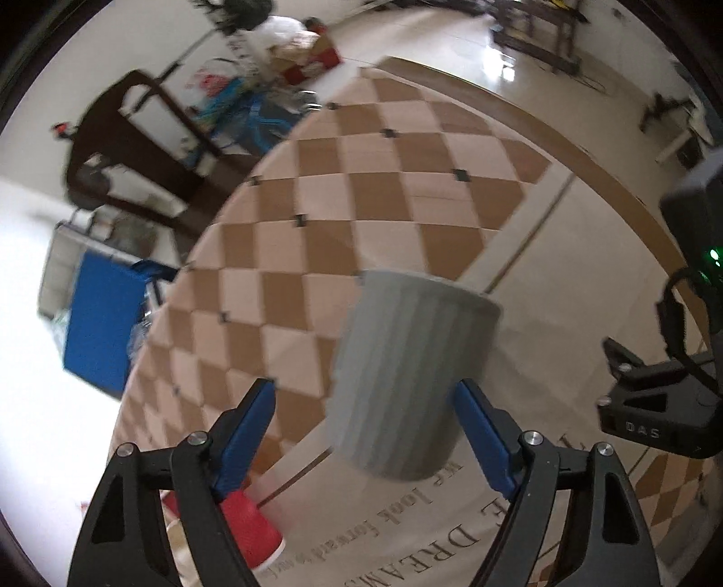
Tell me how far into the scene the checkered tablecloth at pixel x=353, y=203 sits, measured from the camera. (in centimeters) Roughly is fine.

23 cm

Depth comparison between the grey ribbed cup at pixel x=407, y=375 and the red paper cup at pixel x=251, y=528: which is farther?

the red paper cup

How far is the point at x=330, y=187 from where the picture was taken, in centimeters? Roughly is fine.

24 cm

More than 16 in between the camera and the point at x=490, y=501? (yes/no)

no

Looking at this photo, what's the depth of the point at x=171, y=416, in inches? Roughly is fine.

10 in

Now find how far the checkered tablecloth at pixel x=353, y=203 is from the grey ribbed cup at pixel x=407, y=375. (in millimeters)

166 mm

